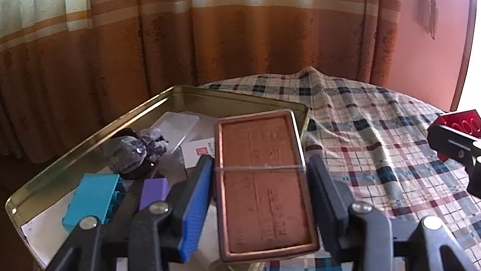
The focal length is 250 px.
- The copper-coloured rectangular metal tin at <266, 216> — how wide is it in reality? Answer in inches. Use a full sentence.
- Measured across, the copper-coloured rectangular metal tin at <266, 216> comes to 1.6 in.
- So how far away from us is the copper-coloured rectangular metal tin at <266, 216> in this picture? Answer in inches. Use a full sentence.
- The copper-coloured rectangular metal tin at <266, 216> is at a depth of 3.7 in.
